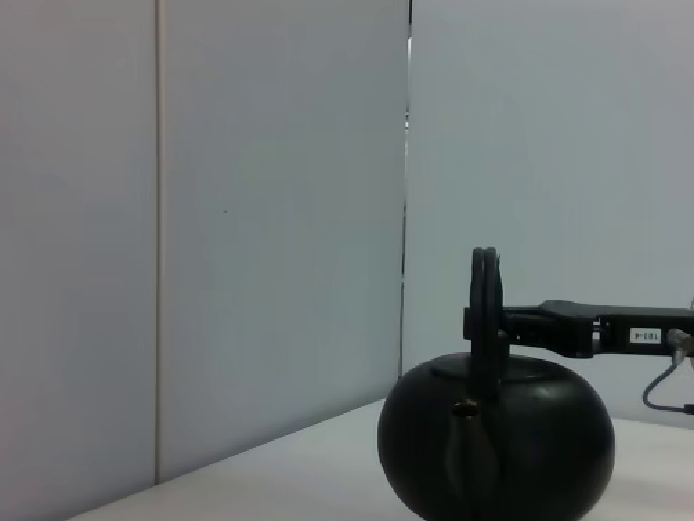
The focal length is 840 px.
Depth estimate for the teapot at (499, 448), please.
The camera is 42.6 centimeters from the teapot at (499, 448).
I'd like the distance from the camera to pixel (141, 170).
I'd say 62.7 centimeters.
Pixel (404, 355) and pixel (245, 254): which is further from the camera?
I'd go with pixel (404, 355).
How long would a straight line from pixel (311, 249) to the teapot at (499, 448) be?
My estimate is 43.4 centimeters.
